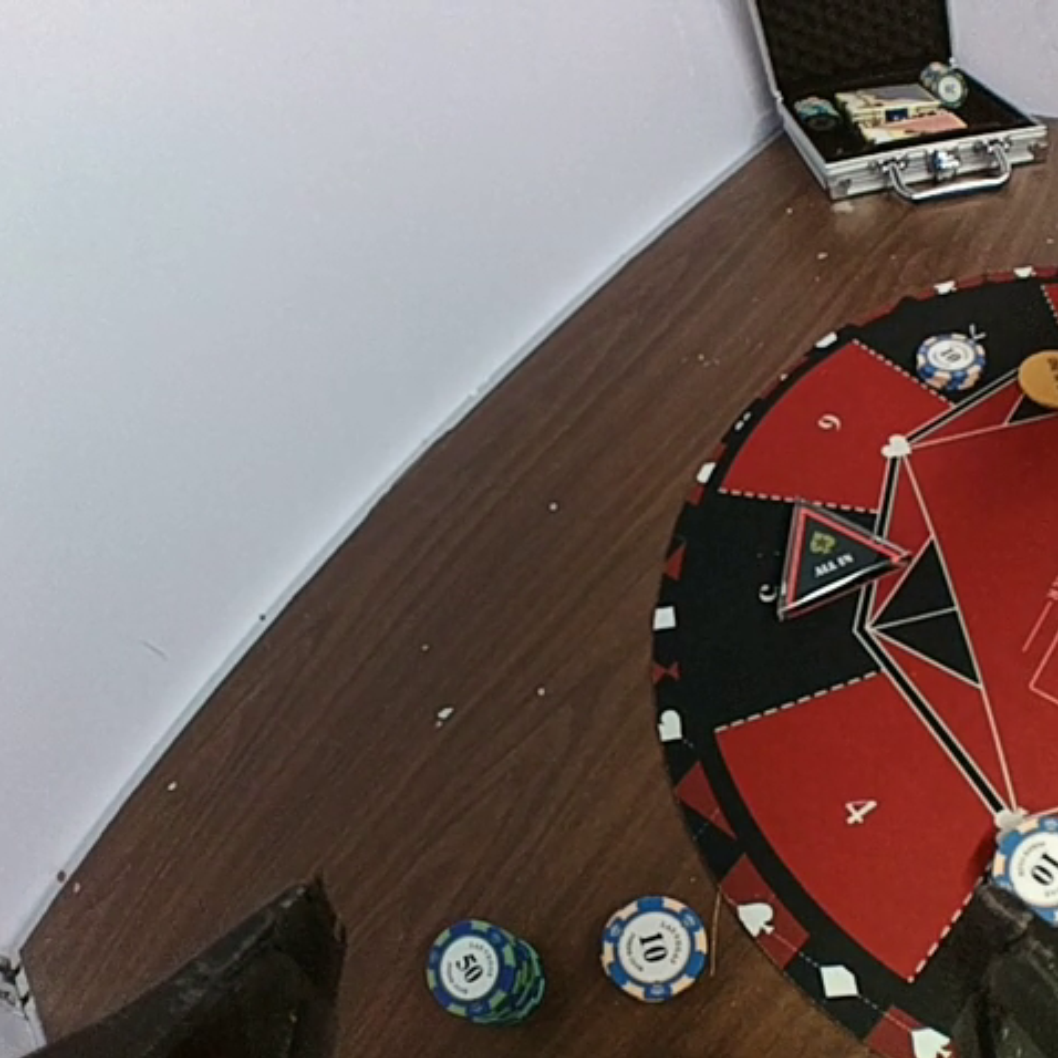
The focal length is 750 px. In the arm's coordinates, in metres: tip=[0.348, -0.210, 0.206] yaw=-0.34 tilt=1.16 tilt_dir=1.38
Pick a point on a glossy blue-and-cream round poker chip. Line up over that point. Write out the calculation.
Glossy blue-and-cream round poker chip: at (651, 941)
Going straight down, the gripper lands at: (812, 1025)
Gap right in the image ≈ -0.056 m
Gap up in the image ≈ 0.035 m
Image right, in the arm's axes = (cos(yaw), sin(yaw)) = (cos(-0.34), sin(-0.34)) = (0.943, -0.333)
Image up, in the arm's axes = (-sin(yaw), cos(yaw)) = (0.333, 0.943)
Move = gap right * image right + gap up * image up = -0.056 * (0.943, -0.333) + 0.035 * (0.333, 0.943) = (-0.041, 0.052) m
Goal = tip + move = (0.348, -0.210) + (-0.041, 0.052) = (0.307, -0.158) m
Distance to move = sqrt((-0.041)^2 + 0.052^2) = 0.066 m
Already lined up (within 0.02 m)? 0.066 >= 0.02, so no
